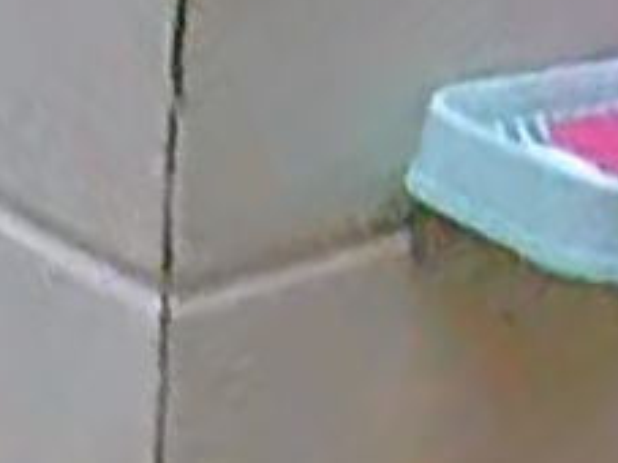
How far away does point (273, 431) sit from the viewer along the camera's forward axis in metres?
0.634

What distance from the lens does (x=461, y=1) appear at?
0.664 meters

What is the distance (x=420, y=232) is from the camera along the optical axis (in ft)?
1.987

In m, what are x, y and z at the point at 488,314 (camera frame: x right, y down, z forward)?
(0.058, 0.027, 0.640)

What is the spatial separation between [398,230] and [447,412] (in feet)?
0.284

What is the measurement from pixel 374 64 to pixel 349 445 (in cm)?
12.5

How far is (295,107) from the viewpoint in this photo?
649 mm

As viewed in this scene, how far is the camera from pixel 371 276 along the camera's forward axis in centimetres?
60.8

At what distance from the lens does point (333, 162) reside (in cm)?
67.9

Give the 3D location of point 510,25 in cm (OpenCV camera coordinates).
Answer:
(6.9, -7.0, 68.5)

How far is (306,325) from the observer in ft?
1.993

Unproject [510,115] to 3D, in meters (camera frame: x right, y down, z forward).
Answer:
(0.062, -0.036, 0.615)

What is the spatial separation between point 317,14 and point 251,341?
106 millimetres

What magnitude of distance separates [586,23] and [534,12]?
0.026 metres

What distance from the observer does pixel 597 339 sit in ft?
2.186

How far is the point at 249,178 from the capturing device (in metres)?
0.660
